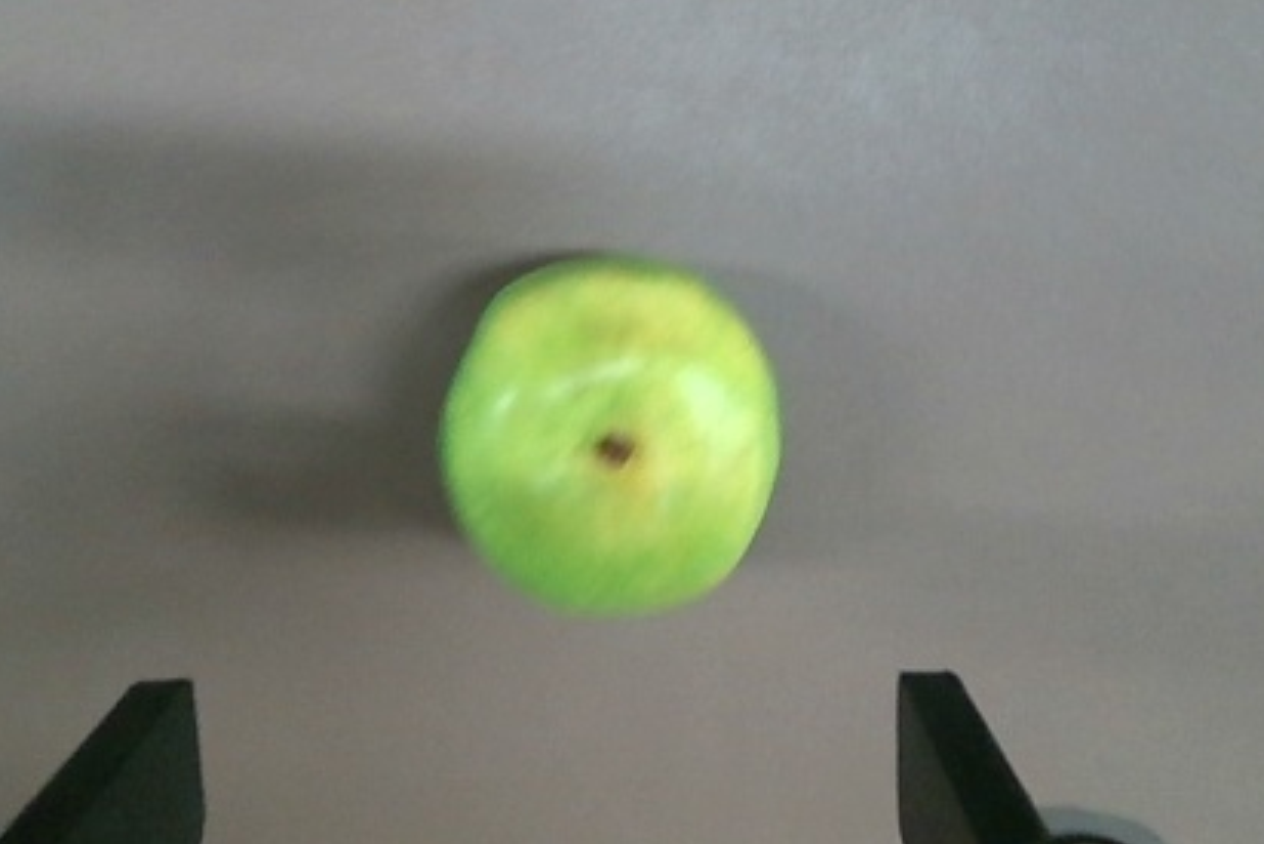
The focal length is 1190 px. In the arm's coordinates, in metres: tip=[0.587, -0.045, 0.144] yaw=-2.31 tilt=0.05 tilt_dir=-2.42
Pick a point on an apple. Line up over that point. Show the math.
Apple: at (608, 412)
Spot straight below the gripper: (549, 509)
Offset right in the picture ~ 0.013 m
Offset up in the picture ~ 0.020 m
Picture right, in the arm's axes = (cos(yaw), sin(yaw)) = (cos(-2.31), sin(-2.31)) = (-0.674, -0.739)
Picture up, in the arm's axes = (-sin(yaw), cos(yaw)) = (0.739, -0.674)
Move = offset right * picture right + offset up * picture up = 0.013 * (-0.674, -0.739) + 0.020 * (0.739, -0.674) = (0.006, -0.023) m
New position = tip + move = (0.587, -0.045) + (0.006, -0.023) = (0.593, -0.068) m
Length of the move = sqrt(0.006**2 + (-0.023)**2) = 0.024 m
Lined up to begin with (within 0.02 m)? 0.024 >= 0.02, so no
